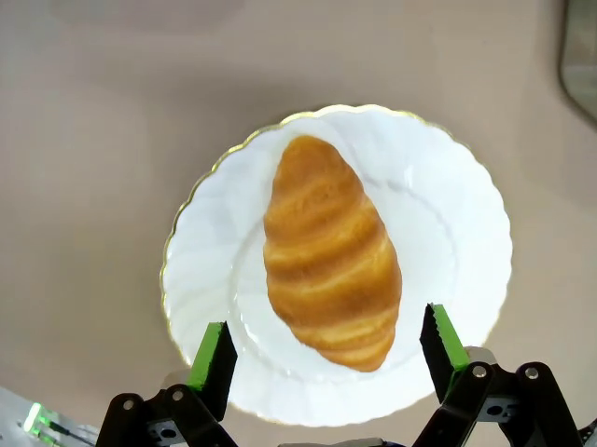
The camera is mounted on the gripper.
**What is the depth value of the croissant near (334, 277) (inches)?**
About 5.9 in.

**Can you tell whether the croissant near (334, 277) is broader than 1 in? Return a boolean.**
True

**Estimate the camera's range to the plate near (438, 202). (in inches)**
About 7.2 in.

